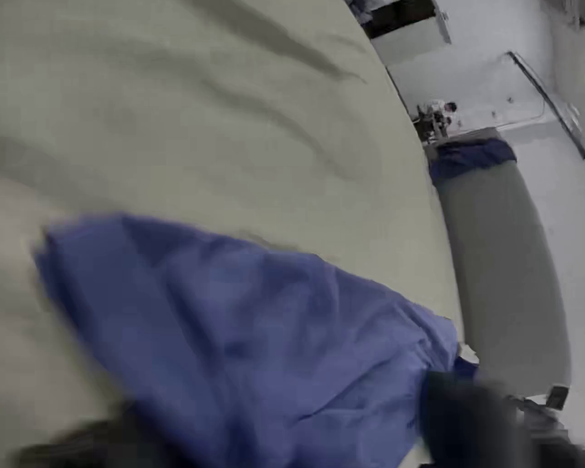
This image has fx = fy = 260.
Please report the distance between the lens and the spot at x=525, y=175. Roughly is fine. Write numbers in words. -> Five hundred twenty-five centimetres.
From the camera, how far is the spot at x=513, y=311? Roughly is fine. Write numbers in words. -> Seventy-nine centimetres.
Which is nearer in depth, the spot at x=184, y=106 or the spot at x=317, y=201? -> The spot at x=184, y=106.
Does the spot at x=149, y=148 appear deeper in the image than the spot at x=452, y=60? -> Nope.
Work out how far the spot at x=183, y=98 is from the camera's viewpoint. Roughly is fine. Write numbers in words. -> Twelve centimetres.
